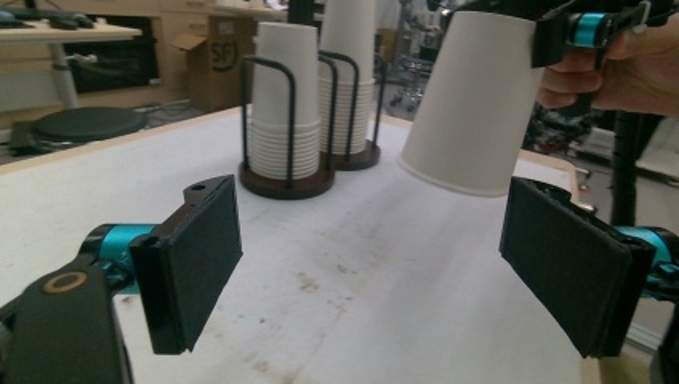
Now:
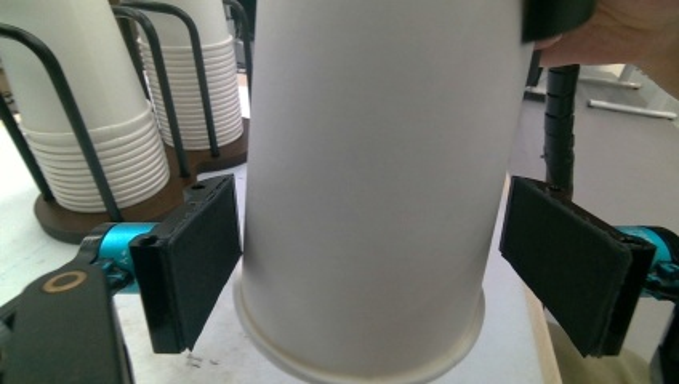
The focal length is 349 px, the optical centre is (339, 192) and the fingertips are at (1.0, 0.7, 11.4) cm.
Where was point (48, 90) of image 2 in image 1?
[283, 97]
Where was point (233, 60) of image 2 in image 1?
[371, 95]
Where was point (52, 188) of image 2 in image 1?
[252, 160]
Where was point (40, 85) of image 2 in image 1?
[277, 94]
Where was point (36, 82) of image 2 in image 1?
[273, 93]
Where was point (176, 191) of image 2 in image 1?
[323, 177]
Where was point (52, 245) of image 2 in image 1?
[249, 195]
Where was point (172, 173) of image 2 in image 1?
[320, 165]
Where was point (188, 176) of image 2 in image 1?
[329, 169]
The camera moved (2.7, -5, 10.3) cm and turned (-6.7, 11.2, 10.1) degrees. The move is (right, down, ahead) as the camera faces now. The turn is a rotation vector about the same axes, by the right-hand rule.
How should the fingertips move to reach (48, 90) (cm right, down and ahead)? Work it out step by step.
Match in image 1: (283, 97)
Lens distortion: small
Corrected for the turn = (283, 97) rotated by (6.7, -11.2, -10.1) degrees = (185, 63)
Shift in x = 185 - 48 = 137 px
Pixels from centre = 185 - 339 = -154 px
Depth = (focal length × move right - pixels from centre × move ahead) / shift = (349 × 2.7 - (-154) × 10.3) / 137 = (942.3 - (-1586.2)) / 137 = 2528.5 / 137 = 18.5 cm
Right of the camera ≈ -15.6 cm
Down from the camera ≈ -5.5 cm
From the fingertips = (right, down, depth) - fingertips = (-15.6, -5.5, 18.5) - (1.0, 0.7, 11.4) = (-16.6, -6.2, 7.1) cm
Between the fingers? no
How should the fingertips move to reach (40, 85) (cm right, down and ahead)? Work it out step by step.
Match in image 1: (277, 94)
Lens distortion: small
Corrected for the turn = (277, 94) rotated by (6.7, -11.2, -10.1) degrees = (177, 61)
Shift in x = 177 - 40 = 137 px
Pixels from centre = 177 - 339 = -162 px
Depth = (focal length × move right - pixels from centre × move ahead) / shift = (349 × 2.7 - (-162) × 10.3) / 137 = (942.3 - (-1668.6)) / 137 = 2610.9 / 137 = 19.1 cm
Right of the camera ≈ -16.6 cm
Down from the camera ≈ -5.9 cm
From the fingertips = (right, down, depth) - fingertips = (-16.6, -5.9, 19.1) - (1.0, 0.7, 11.4) = (-17.6, -6.6, 7.7) cm
Between the fingers? no
